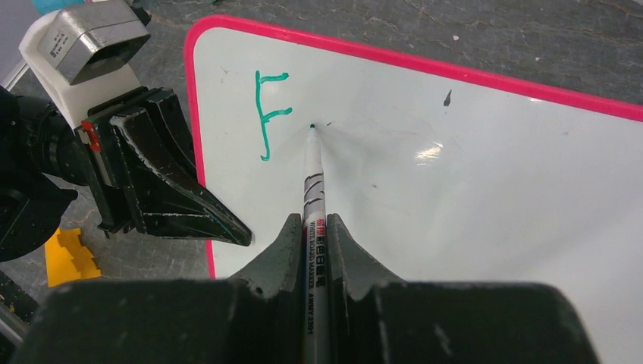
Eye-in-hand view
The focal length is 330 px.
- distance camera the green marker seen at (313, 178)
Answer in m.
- Approximately 0.145 m.
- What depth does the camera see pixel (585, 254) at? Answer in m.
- I'd estimate 0.182 m.
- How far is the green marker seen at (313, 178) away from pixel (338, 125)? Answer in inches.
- It's about 1.7 in.
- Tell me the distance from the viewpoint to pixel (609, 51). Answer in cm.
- It's 38.2 cm away.
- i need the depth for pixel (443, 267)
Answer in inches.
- 8.6 in from the camera.
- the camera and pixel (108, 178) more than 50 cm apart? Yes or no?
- No
